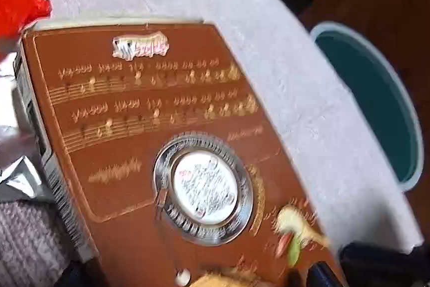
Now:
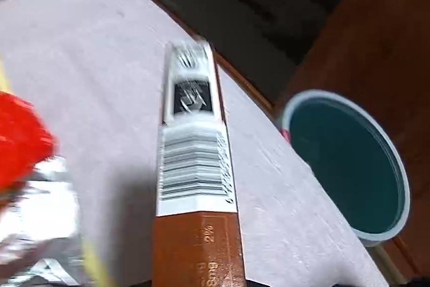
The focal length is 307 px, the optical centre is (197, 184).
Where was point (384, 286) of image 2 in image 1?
[418, 234]
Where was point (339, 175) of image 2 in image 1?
hidden
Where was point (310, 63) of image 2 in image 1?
[319, 5]
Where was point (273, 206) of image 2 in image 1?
[318, 123]
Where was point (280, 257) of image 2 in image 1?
[327, 184]
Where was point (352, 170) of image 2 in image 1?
hidden
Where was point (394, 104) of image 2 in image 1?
[403, 60]
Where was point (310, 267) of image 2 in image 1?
[356, 201]
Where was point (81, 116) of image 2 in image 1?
out of view
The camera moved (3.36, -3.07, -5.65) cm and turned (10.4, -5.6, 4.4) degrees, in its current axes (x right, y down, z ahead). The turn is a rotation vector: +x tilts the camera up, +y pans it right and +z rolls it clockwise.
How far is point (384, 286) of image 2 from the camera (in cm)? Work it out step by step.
Same point in image 1: (418, 234)
Lens distortion: too large to triangulate
Depth ≈ 23.1 cm
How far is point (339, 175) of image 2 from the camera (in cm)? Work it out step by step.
Same point in image 1: hidden, so can't triangulate
Depth ≈ 51.6 cm
